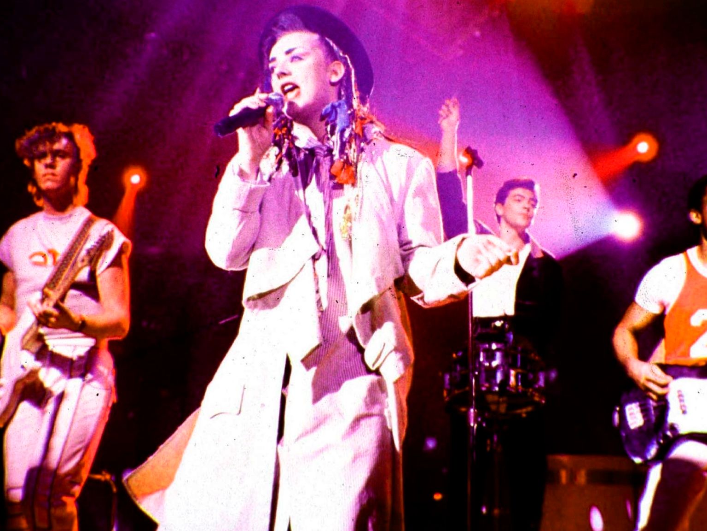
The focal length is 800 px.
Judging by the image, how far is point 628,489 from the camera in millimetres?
3388

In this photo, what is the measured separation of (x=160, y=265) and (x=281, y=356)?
153 cm

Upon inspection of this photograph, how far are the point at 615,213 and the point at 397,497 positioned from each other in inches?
95.1

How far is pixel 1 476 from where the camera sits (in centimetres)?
334

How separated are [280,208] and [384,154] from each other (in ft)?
1.24

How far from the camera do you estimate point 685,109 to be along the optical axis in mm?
3931

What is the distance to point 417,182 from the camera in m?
2.38

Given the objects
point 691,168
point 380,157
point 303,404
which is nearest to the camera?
point 303,404

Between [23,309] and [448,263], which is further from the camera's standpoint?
[23,309]

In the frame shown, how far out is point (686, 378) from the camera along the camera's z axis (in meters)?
3.14

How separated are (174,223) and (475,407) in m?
1.54

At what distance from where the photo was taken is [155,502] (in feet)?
7.77

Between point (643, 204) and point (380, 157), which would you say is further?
point (643, 204)

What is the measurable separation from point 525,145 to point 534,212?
1.07 ft

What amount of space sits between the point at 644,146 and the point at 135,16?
2.53 m

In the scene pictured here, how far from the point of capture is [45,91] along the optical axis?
3.59m

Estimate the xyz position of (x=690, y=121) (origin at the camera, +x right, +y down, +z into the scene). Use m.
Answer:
(1.69, -0.72, 3.94)

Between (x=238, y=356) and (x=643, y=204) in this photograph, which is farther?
(x=643, y=204)

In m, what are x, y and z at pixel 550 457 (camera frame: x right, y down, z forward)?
(0.86, 0.83, 3.43)

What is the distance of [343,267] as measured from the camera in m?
2.29

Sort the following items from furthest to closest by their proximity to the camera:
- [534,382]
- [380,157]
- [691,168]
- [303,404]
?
1. [691,168]
2. [534,382]
3. [380,157]
4. [303,404]

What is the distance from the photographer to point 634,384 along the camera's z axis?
11.0ft

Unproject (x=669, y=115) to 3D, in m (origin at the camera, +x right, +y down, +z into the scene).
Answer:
(1.58, -0.75, 3.94)
